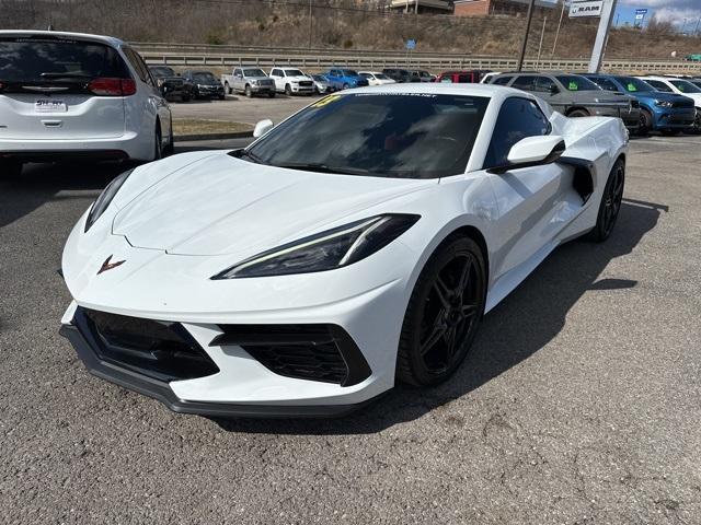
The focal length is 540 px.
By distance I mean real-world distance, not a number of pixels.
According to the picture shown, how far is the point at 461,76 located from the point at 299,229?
17.1 meters

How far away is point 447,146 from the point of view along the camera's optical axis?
2.98 metres

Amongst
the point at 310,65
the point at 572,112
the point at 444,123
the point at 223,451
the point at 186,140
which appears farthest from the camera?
the point at 310,65

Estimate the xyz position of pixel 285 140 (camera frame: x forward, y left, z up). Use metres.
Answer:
(3.47, 0.42, 0.78)

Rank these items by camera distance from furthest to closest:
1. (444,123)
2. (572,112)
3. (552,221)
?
(572,112), (552,221), (444,123)

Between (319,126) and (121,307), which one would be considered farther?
(319,126)

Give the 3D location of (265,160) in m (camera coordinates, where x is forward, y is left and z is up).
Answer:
(3.28, 0.51, 0.62)

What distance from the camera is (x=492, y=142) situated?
306 cm

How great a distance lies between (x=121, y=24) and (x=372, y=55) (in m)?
40.6

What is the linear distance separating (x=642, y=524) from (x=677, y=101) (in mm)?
16457

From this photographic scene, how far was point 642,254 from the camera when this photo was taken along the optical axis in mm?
4770

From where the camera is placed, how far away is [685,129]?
15766 mm

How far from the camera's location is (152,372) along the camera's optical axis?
2.10 m

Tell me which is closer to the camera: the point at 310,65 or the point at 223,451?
the point at 223,451

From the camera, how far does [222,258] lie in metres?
2.12

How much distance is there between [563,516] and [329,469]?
841 mm

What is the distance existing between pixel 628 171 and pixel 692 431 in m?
7.81

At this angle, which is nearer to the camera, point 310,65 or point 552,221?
point 552,221

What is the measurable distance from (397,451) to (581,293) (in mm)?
2259

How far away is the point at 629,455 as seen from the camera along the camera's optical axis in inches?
85.2

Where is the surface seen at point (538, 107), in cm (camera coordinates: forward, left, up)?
(411, -142, 118)

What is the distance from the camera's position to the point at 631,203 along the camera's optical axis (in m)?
6.66

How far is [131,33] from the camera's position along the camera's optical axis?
73750mm
